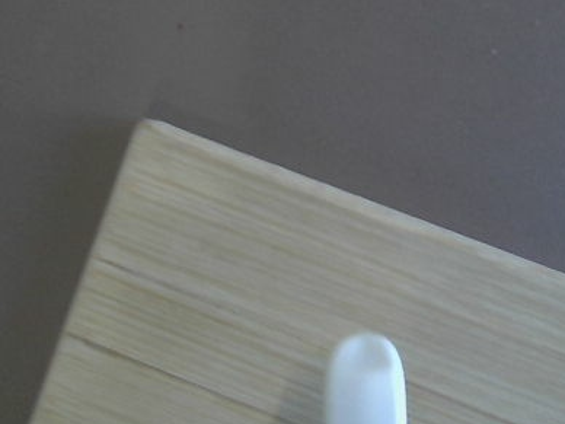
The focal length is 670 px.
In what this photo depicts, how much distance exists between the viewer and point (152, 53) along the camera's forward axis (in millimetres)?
203

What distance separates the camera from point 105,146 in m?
0.21

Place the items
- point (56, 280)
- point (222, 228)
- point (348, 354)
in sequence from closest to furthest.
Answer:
1. point (348, 354)
2. point (222, 228)
3. point (56, 280)

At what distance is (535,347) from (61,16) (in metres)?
0.17

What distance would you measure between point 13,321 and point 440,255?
131mm

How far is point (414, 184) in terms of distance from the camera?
0.20m

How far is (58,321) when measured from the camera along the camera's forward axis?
211mm

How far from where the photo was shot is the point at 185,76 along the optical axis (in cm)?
20.2

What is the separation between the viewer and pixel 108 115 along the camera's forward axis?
0.21m

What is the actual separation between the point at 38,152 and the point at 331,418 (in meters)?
0.12

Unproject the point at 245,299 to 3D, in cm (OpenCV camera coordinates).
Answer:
(-1.0, 2.4, 18.8)

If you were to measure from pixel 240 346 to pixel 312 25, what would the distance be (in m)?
0.10

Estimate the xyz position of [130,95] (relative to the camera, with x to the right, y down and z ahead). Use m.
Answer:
(-0.046, -0.036, 0.204)

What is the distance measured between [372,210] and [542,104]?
0.06 metres

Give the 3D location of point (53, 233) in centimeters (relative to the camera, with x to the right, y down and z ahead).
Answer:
(-7.0, 0.7, 21.0)

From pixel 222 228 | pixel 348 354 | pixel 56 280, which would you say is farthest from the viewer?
pixel 56 280

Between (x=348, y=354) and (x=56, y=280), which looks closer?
(x=348, y=354)

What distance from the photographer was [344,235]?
18.5 centimetres

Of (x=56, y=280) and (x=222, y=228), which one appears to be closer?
(x=222, y=228)

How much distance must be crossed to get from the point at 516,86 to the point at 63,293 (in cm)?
15.0

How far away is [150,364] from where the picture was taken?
19.2 cm

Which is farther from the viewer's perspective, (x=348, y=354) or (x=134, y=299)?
(x=134, y=299)

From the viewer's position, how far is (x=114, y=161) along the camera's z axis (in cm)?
20.6
